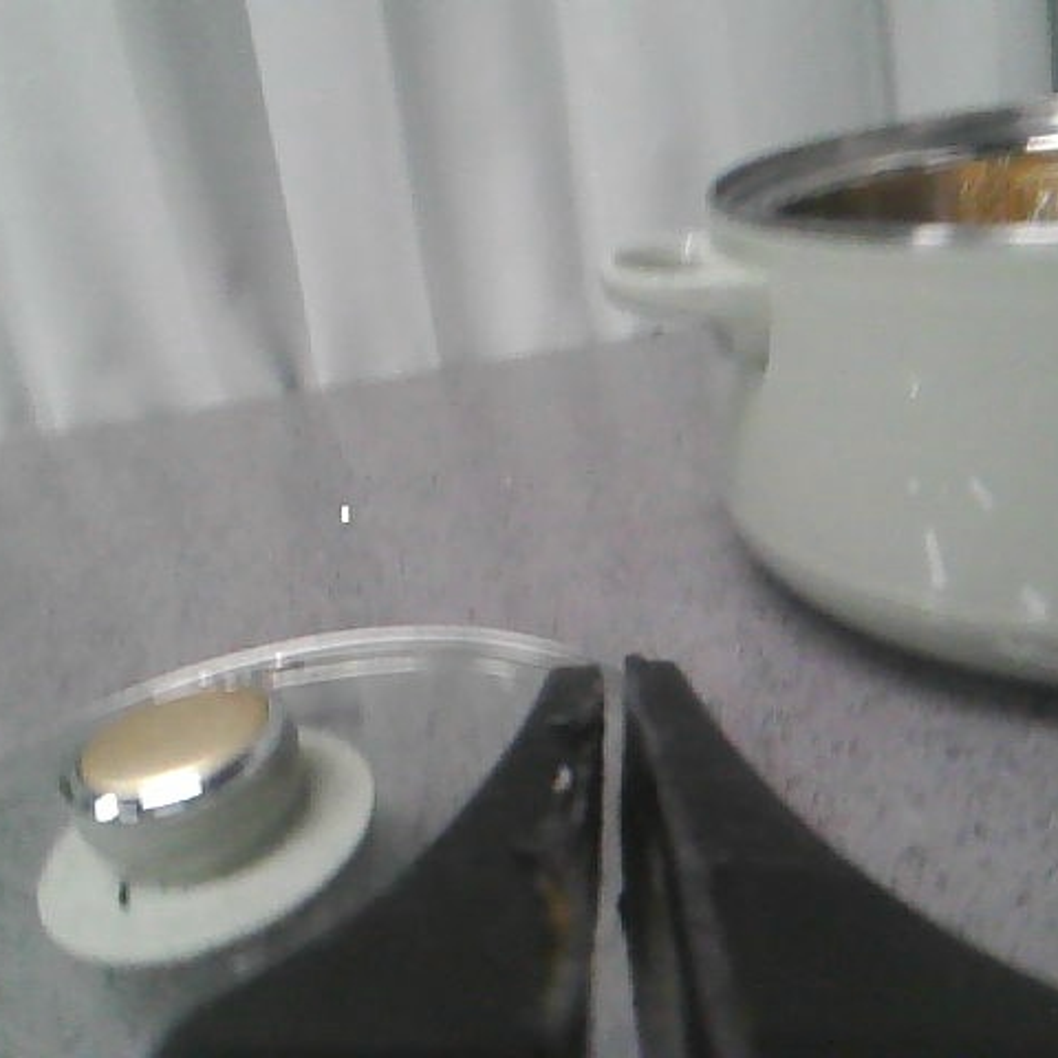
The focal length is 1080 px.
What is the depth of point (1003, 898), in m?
0.248
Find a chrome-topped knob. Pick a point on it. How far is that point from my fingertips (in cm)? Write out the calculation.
Where the fingertips would meet: at (601, 794), depth ≈ 11.6 cm
Chrome-topped knob: at (190, 783), depth ≈ 22.3 cm
Forward = object depth − fingertip depth = 22.3 − 11.6 = 10.7 cm
Right of the fingertips ≈ -8.4 cm
Down from the fingertips ≈ 2.8 cm
Straight-line distance = √(forward² + right² + down²) = √(10.7² + (-8.4)² + 2.8²) = 13.9 cm
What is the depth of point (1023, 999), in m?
0.055
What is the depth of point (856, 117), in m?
0.647
